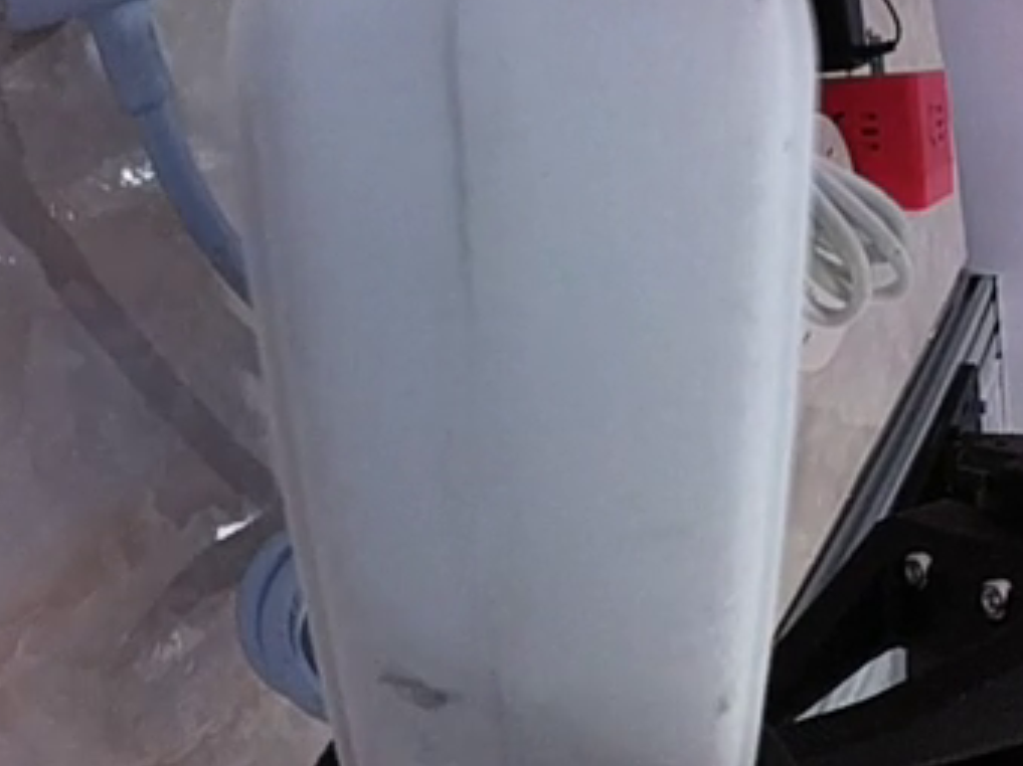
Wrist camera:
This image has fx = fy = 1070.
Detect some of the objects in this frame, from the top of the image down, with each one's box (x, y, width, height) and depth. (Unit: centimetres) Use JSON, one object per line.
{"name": "red power outlet cube", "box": [824, 72, 133, 139], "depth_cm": 43.4}
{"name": "white bundled cable", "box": [809, 157, 105, 172], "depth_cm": 34.4}

